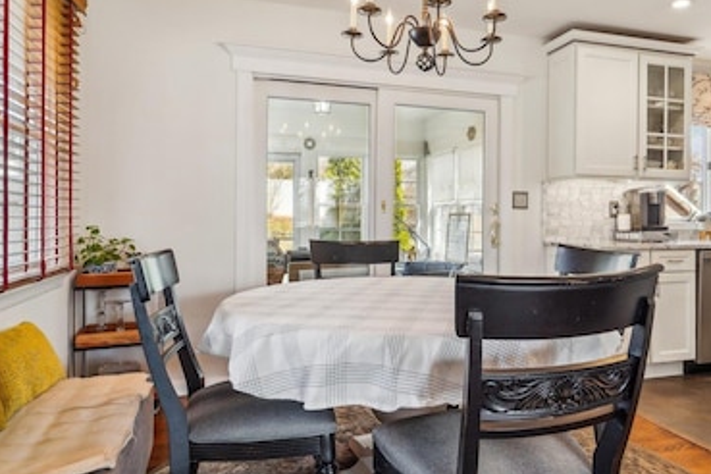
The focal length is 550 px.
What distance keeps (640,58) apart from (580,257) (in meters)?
2.41

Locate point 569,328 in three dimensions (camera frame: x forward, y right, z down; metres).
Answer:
(1.08, 0.43, 0.18)

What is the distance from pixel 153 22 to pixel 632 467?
3463 millimetres

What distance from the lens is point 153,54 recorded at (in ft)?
11.1

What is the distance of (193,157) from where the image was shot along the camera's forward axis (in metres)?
3.47

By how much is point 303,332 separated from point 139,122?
2409 millimetres

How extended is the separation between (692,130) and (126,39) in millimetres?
4400

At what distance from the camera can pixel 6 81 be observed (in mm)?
2147

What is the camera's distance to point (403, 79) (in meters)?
3.76

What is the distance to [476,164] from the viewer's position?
4.02m

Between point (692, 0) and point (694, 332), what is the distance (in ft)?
7.19

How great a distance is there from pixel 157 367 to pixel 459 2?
113 inches

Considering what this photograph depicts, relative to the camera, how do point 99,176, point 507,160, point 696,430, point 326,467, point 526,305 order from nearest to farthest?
1. point 526,305
2. point 326,467
3. point 696,430
4. point 99,176
5. point 507,160

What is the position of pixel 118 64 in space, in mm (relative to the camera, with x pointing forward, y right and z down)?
(3331, -1361, -1015)

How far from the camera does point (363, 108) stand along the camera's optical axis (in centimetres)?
378

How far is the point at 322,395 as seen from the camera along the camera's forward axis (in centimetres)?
144

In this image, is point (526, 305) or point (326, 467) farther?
point (326, 467)

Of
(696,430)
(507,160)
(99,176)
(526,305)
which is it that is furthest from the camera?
(507,160)

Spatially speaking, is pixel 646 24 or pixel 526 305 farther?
pixel 646 24

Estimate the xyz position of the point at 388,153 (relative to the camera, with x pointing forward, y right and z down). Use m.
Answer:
(3.79, 0.24, -0.59)

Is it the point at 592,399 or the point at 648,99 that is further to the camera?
the point at 648,99

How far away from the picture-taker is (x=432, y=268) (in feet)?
9.44

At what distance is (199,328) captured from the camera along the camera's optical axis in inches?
139
